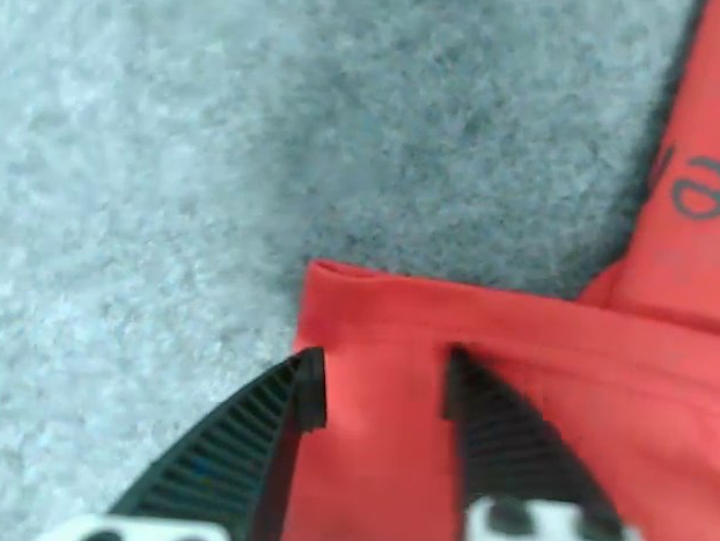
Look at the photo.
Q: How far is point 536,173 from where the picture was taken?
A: Around 12.5 centimetres
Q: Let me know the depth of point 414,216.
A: Around 12.7 centimetres
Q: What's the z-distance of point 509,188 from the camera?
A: Around 12.5 centimetres
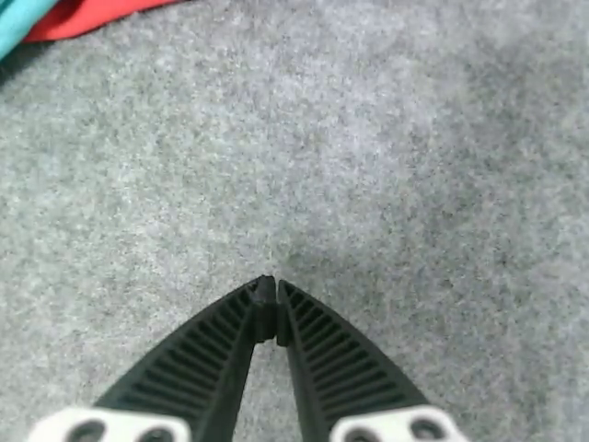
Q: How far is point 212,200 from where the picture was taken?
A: Around 14.2 centimetres
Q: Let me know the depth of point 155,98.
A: Around 14.6 centimetres
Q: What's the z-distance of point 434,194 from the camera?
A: Around 14.1 centimetres
